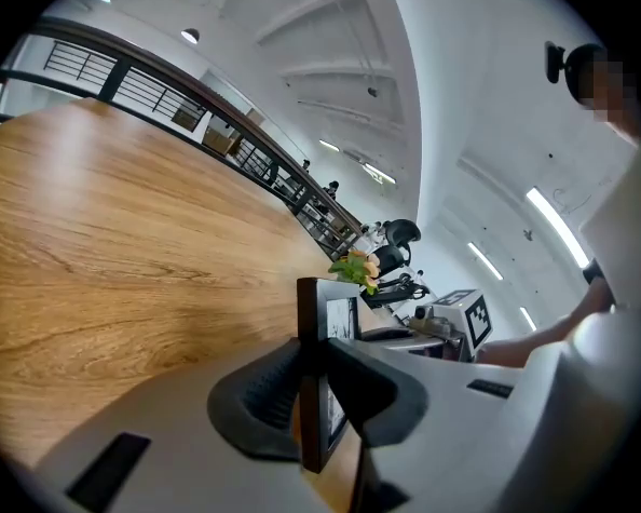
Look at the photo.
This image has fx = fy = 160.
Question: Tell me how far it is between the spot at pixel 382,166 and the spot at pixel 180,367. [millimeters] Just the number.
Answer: 5813

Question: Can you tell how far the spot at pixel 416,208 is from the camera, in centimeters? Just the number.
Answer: 292.7

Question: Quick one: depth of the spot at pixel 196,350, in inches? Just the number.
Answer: 4.0

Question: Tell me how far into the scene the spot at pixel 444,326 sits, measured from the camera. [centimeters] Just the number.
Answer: 16.5

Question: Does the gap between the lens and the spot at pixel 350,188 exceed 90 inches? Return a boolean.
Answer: true

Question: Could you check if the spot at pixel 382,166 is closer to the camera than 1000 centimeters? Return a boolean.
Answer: true

